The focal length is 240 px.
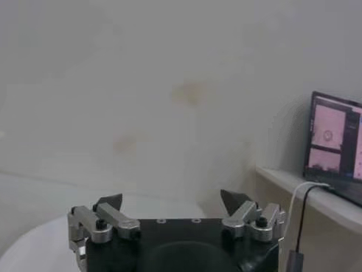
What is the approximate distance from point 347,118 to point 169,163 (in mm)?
562

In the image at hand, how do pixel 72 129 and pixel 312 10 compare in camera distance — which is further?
pixel 312 10

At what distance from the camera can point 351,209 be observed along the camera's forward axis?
0.512 m

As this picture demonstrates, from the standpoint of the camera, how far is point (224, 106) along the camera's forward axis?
28.55 inches

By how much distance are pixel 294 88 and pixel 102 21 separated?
23.00 inches

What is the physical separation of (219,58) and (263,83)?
15.6cm

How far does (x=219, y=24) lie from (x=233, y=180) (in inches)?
18.15

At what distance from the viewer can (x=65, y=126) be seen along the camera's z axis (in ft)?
2.094

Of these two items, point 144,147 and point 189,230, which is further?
point 144,147

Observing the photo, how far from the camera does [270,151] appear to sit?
2.581 feet

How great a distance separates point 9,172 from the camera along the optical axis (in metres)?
0.622

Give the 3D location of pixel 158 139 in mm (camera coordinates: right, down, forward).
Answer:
(-67, 10, 700)

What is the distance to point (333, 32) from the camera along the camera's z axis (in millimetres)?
760

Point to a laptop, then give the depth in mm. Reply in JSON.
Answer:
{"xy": [353, 145], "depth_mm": 777}

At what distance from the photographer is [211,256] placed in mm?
130

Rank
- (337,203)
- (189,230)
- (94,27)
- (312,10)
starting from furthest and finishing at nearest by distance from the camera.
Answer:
(312,10), (94,27), (337,203), (189,230)

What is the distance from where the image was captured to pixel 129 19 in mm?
627

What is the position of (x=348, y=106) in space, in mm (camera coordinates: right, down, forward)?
(511, -91, 783)
